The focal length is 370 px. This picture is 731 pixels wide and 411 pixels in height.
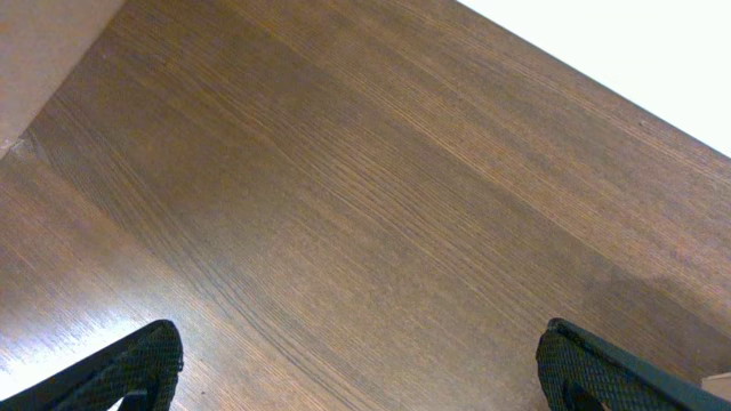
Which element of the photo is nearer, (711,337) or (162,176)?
(711,337)

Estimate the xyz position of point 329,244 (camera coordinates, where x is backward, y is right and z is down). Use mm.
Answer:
(-387, -40, 40)

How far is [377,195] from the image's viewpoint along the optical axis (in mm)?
389

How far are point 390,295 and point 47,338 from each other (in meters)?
0.381

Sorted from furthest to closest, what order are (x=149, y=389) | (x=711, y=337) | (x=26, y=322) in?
1. (x=26, y=322)
2. (x=711, y=337)
3. (x=149, y=389)

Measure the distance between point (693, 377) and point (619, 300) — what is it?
3.48 inches

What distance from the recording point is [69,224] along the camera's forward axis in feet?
1.382

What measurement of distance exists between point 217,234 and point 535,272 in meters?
0.331

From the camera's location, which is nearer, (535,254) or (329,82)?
(535,254)

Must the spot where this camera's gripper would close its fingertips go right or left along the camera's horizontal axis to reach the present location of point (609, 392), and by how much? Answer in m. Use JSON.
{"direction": "right", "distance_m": 0.047}

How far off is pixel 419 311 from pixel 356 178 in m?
0.150

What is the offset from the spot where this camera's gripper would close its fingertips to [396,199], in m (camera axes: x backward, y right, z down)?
(-0.291, 0.031, -0.041)

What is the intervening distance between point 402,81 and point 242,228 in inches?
9.27

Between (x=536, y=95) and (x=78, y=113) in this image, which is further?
(x=78, y=113)

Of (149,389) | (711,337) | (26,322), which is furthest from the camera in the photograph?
(26,322)

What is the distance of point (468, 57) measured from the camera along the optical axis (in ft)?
1.310

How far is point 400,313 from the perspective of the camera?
370mm

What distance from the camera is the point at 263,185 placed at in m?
0.403

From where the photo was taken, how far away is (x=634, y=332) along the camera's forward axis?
13.60 inches

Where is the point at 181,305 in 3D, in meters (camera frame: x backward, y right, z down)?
(-0.394, -0.199, 0.106)

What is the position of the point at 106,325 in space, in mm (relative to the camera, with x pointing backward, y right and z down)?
(-399, -284, 130)

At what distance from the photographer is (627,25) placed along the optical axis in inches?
12.23

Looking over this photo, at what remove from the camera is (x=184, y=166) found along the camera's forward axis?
16.39 inches

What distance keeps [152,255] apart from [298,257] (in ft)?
0.543

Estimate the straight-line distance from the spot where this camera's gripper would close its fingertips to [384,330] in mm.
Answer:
289

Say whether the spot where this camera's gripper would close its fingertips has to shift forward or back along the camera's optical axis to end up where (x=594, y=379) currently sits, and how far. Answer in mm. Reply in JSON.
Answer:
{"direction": "back", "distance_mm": 22}

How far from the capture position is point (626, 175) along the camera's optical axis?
1.198 ft
